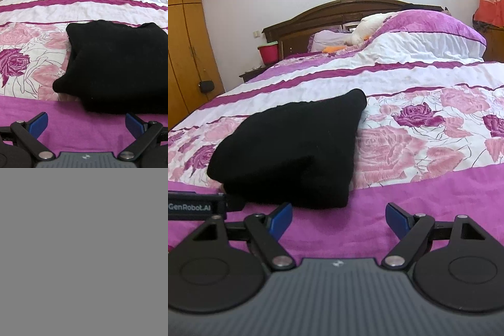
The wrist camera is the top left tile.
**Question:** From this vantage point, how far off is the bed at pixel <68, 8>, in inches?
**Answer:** I'd say 18.1in.

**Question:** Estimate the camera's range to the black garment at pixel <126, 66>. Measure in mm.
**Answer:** It's 177mm away.

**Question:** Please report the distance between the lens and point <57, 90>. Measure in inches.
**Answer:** Roughly 7.0in from the viewpoint.

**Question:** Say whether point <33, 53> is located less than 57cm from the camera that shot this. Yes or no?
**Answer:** Yes.

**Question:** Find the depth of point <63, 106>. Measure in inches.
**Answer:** Looks like 7.6in.

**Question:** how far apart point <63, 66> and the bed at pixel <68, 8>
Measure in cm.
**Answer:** The distance is about 33.4cm.

